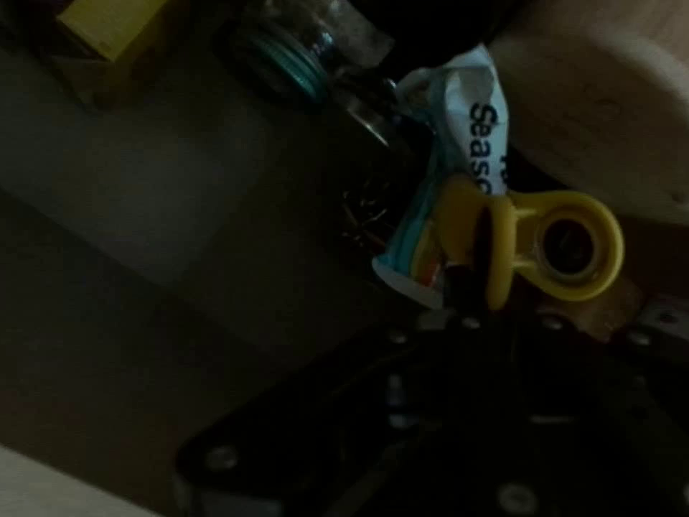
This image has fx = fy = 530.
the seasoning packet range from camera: 16.2cm
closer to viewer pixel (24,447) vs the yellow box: Pixel (24,447)
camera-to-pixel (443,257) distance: 17.2cm
